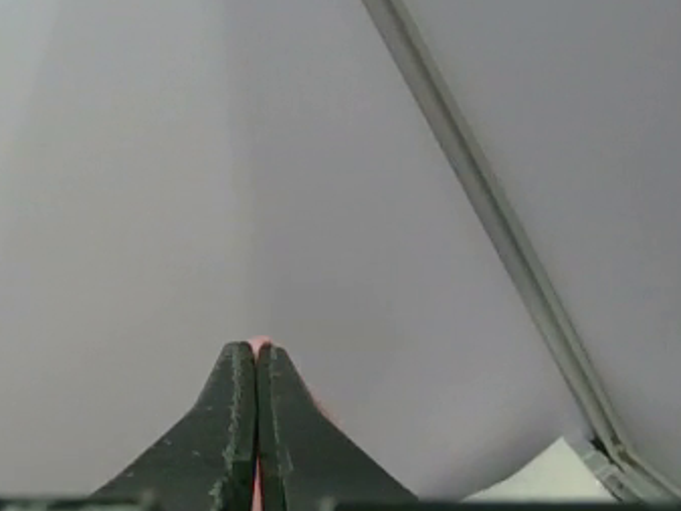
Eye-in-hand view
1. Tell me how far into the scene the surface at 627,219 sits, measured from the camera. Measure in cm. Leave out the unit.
63.0
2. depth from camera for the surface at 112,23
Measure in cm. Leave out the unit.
70.3
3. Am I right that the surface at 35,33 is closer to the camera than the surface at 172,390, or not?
Yes.
